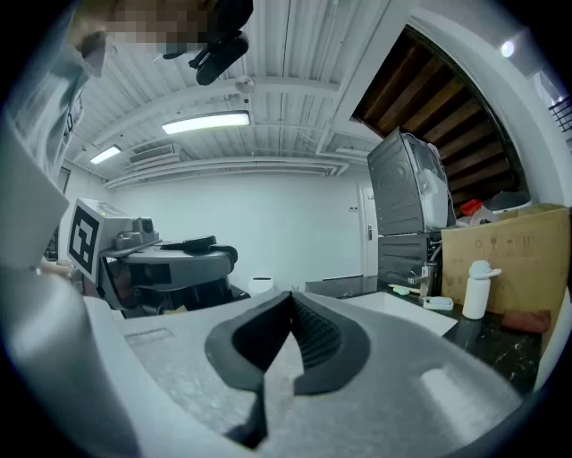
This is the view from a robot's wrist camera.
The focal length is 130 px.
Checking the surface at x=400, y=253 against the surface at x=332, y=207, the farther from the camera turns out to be the surface at x=332, y=207.
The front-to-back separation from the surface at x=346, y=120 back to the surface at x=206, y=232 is 98 cm.
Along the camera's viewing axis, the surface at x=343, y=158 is 243 cm out.
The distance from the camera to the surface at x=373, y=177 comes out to 118 cm.
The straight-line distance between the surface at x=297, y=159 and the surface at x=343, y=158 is 97 cm.
